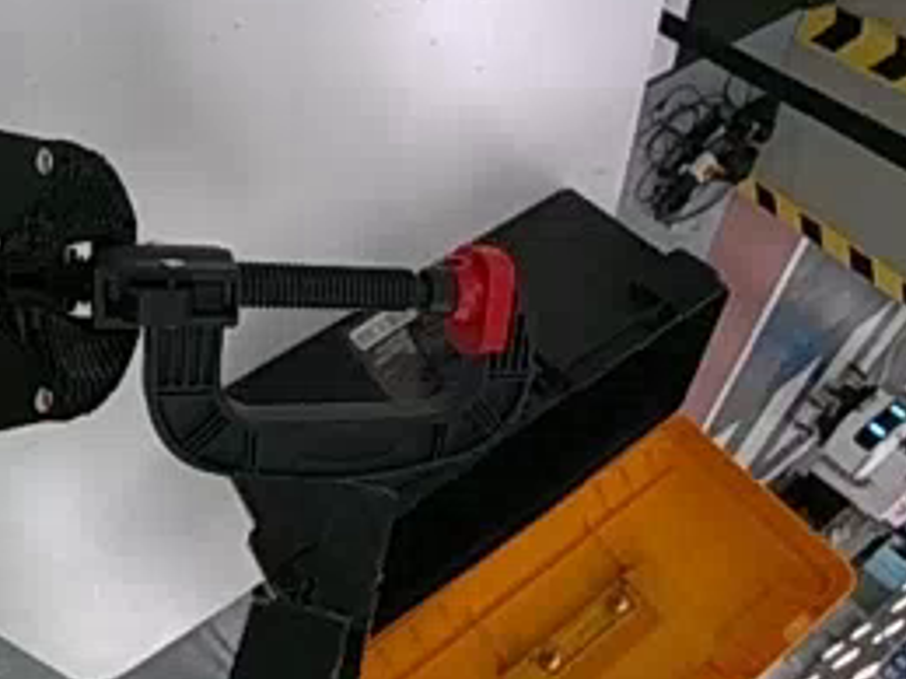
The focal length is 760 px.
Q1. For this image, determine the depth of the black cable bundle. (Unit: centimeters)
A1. 223.9 centimetres

